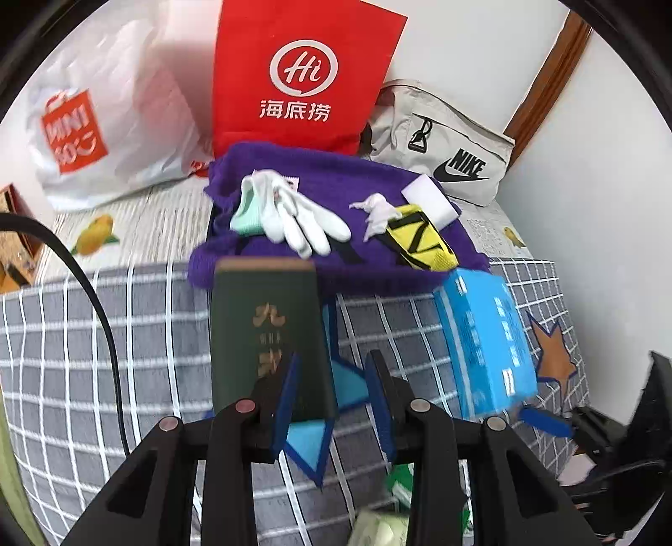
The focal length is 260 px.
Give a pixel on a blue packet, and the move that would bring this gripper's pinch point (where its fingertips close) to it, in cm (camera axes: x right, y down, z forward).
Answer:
[482, 340], offset (14.5, 1.2, 8.4)

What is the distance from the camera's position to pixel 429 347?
0.854 feet

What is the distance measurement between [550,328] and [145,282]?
1.971 feet

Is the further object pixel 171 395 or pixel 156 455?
pixel 171 395

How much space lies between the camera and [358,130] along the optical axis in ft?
1.09

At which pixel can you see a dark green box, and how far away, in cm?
(269, 336), 15.9 cm

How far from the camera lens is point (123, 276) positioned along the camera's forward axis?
0.611 ft

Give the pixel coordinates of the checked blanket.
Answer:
[105,336]

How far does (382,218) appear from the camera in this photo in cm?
27.9

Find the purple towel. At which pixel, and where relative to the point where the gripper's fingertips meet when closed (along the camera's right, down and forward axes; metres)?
[318, 180], offset (-0.018, -0.194, 0.213)

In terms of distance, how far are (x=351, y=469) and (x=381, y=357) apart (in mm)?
133

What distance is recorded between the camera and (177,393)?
0.17 m

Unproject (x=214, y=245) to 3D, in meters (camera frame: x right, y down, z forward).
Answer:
(-0.102, -0.040, 0.206)

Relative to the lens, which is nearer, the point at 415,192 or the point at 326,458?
the point at 326,458

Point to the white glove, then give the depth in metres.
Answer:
(293, 214), 0.244 metres

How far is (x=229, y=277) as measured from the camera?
0.564 ft

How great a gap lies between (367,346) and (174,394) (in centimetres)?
17.9

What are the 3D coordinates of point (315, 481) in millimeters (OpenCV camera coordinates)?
(-13, 151, 166)

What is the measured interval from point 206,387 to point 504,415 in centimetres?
32.2

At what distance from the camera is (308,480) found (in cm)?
16.5

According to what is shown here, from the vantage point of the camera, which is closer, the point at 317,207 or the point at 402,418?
the point at 402,418

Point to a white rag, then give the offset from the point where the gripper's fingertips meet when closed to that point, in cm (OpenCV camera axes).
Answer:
(378,209), offset (5.5, -13.2, 16.0)

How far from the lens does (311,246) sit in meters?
0.27
